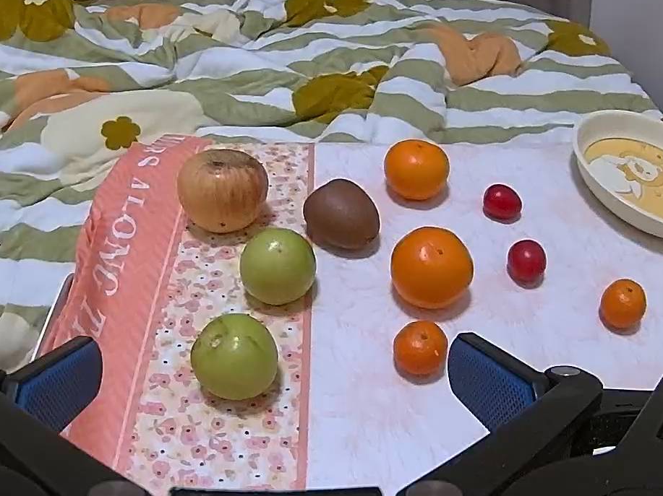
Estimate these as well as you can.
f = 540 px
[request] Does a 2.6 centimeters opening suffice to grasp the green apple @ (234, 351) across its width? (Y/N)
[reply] N
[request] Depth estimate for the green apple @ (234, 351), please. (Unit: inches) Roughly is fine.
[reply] 12 inches
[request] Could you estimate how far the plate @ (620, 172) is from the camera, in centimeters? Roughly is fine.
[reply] 48 centimeters
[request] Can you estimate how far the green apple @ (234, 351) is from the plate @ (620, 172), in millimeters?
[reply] 435 millimeters
